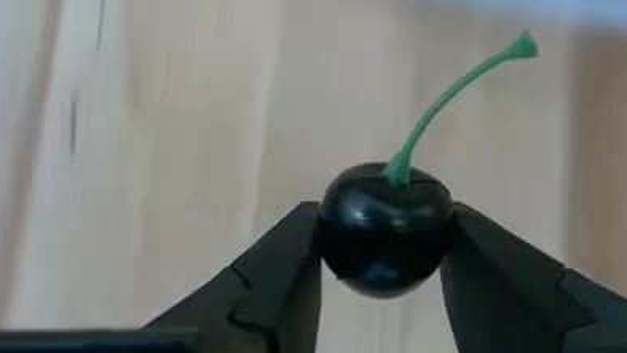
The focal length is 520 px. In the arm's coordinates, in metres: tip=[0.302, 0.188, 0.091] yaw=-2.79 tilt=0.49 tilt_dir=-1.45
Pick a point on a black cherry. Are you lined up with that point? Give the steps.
Black cherry: at (383, 227)
Spot straight below the gripper: (389, 229)
Error right in the image ≈ -0.005 m
Error up in the image ≈ 0.002 m
Image right, in the arm's axes = (cos(yaw), sin(yaw)) = (cos(-2.79), sin(-2.79)) = (-0.939, -0.344)
Image up, in the arm's axes = (-sin(yaw), cos(yaw)) = (0.344, -0.939)
Move = error right × image right + error up × image up = -0.005 × (-0.939, -0.344) + 0.002 × (0.344, -0.939) = (0.005, 0.000) m
Target = tip + move = (0.302, 0.188) + (0.005, 0.000) = (0.307, 0.188) m
Length of the move = √(0.005² + 0.000²) = 0.005 m
Lined up (within 0.02 m)? 0.005 < 0.02, so yes
